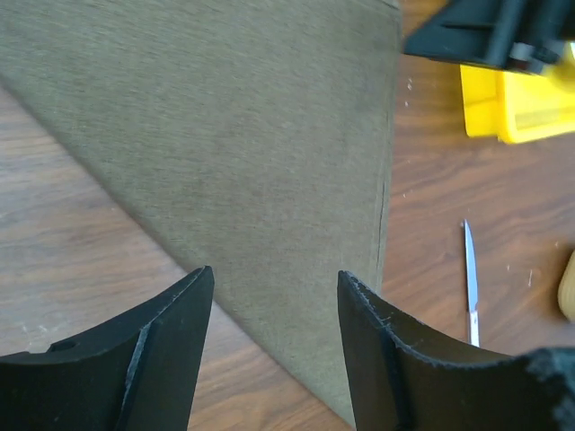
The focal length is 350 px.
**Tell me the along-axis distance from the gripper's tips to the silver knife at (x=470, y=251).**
18.0 cm.

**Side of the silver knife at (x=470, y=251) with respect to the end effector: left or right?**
Right.

